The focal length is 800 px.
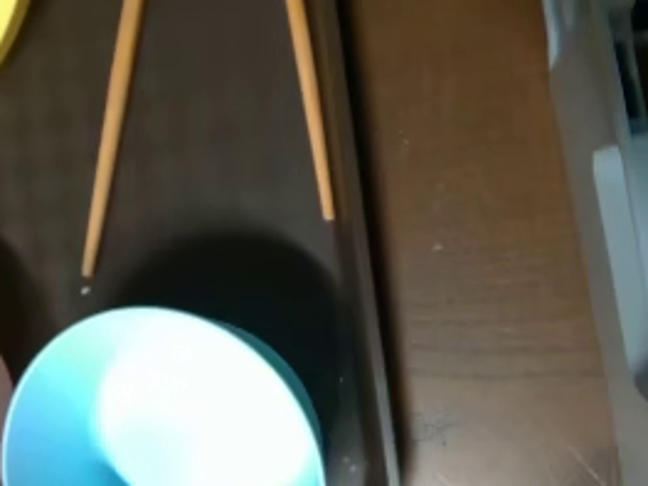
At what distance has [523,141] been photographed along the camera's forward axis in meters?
0.28

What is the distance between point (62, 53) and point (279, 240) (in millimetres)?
119

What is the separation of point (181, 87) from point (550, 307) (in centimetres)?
15.9

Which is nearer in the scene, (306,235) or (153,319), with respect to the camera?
(153,319)

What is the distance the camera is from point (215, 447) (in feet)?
1.01

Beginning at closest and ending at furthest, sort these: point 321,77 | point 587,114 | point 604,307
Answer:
point 587,114 → point 604,307 → point 321,77

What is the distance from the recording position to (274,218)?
11.87 inches

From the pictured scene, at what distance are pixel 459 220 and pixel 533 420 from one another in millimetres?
74

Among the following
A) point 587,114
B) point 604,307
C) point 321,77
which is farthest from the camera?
point 321,77

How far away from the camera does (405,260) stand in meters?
0.29

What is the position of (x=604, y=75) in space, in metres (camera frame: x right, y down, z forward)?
(0.063, -0.038, 0.184)

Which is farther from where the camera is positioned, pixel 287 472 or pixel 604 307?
pixel 287 472

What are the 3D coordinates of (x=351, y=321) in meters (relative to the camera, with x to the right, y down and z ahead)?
(0.009, 0.029, 0.297)

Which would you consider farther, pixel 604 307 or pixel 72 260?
pixel 72 260

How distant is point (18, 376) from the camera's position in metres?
0.33

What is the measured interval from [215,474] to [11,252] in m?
0.12

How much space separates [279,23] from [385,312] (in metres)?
0.11

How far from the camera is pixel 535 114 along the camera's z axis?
0.922ft

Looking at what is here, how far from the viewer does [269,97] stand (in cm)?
29.9

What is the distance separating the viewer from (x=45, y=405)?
287 millimetres

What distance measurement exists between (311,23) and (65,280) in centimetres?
14.4

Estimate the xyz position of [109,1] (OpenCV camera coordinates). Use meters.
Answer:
(-0.086, -0.096, 0.311)

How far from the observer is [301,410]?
10.10 inches
